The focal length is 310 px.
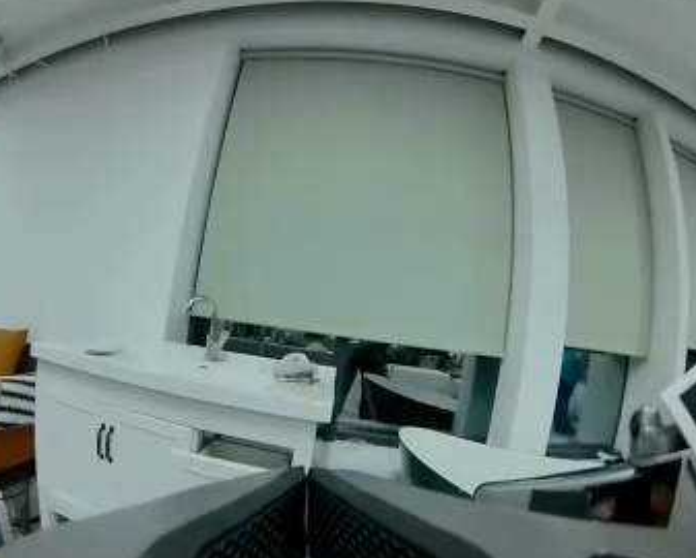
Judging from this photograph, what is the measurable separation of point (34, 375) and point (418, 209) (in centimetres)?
209.2

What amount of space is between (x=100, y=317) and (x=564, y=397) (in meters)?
2.731

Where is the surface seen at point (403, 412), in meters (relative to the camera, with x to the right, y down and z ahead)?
(0.386, 0.875, 1.958)

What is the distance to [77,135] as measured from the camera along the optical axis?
1429 mm

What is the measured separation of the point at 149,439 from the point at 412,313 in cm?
119.2

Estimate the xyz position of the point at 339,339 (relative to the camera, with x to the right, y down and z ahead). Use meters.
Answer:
(-0.038, 0.297, 1.504)

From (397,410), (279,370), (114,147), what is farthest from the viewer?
(397,410)

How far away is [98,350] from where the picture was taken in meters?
0.887

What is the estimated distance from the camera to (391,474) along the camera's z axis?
119.0cm

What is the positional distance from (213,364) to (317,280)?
61.7 centimetres

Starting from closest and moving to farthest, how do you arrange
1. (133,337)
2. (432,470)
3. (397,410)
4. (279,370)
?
(432,470)
(279,370)
(133,337)
(397,410)

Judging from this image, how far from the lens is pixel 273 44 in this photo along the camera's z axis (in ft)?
5.453

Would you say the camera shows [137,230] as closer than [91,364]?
No

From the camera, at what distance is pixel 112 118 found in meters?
1.443

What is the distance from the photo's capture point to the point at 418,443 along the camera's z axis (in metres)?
0.885

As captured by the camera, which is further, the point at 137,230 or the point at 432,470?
the point at 137,230

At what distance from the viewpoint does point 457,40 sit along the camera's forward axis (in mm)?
1571

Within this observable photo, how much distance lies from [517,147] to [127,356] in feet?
6.847

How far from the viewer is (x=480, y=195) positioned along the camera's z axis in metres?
1.590

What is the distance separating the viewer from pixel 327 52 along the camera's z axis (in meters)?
1.695

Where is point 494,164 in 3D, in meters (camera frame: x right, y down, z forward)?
(0.797, -0.626, 1.627)

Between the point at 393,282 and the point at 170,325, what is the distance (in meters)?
1.070

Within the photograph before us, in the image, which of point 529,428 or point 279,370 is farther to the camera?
point 529,428
